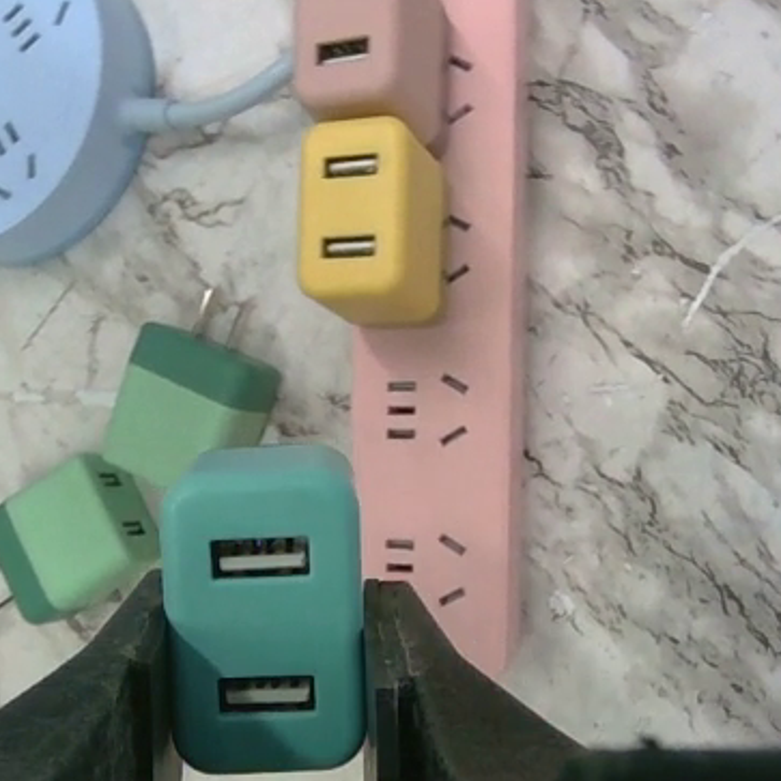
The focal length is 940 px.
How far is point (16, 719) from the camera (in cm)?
8.7
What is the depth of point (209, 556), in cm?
11.7
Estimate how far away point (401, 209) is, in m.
0.202
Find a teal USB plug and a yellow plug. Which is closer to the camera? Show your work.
Teal USB plug: at (259, 513), depth ≈ 11.6 cm
Yellow plug: at (373, 179), depth ≈ 20.4 cm
Comparison: 11.6 < 20.4
Closer: teal USB plug
